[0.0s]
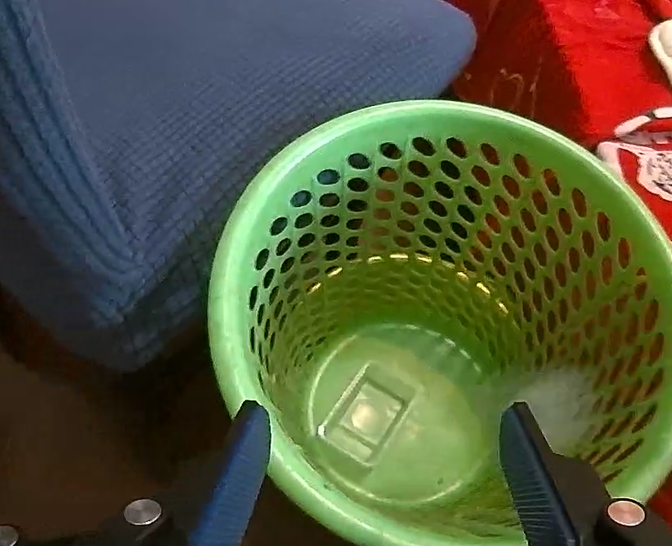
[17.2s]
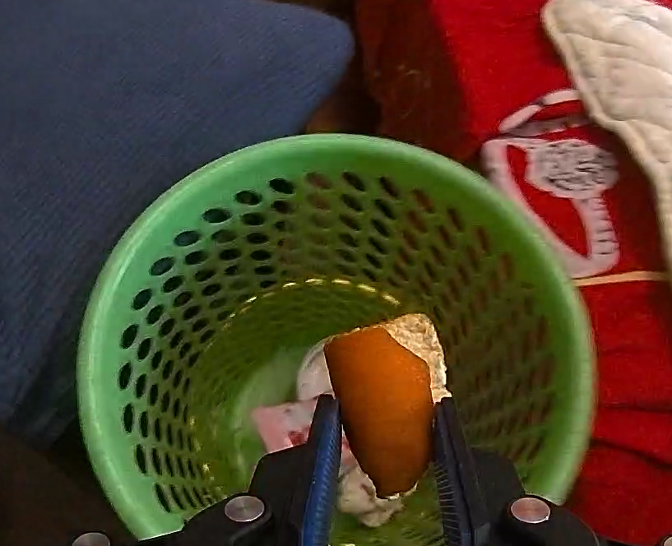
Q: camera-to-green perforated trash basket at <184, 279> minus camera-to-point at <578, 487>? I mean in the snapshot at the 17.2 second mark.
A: 9.1 cm.
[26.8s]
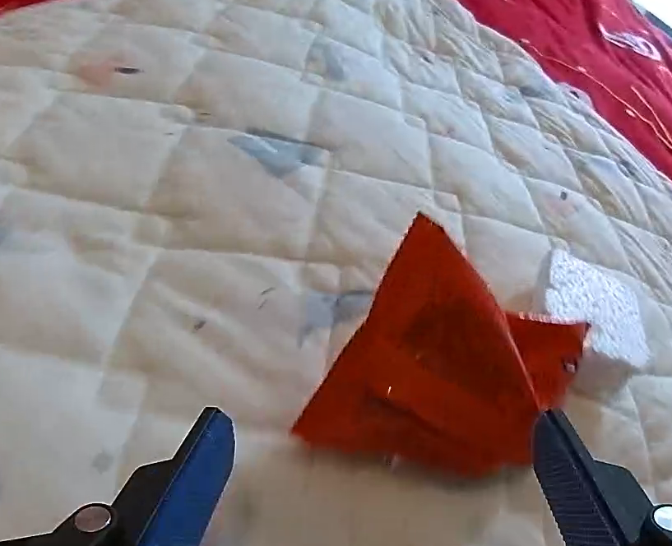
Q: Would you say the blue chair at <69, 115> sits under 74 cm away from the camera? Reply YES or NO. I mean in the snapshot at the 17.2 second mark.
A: YES.
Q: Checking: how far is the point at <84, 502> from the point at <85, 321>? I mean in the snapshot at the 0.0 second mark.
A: 45.7 cm.
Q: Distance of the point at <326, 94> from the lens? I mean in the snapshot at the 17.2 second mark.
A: 39.3 cm.
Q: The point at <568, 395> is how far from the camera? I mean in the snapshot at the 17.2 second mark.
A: 23.6 cm.
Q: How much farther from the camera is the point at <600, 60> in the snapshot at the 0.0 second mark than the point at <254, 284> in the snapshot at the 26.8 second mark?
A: 20.3 cm.
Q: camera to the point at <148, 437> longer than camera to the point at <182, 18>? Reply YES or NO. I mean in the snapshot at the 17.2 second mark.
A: NO.
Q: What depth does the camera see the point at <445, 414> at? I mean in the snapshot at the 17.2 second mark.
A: 10.8 cm.
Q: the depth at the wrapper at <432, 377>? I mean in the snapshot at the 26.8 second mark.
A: 16.3 cm.
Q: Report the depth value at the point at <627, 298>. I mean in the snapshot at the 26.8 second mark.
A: 22.9 cm.
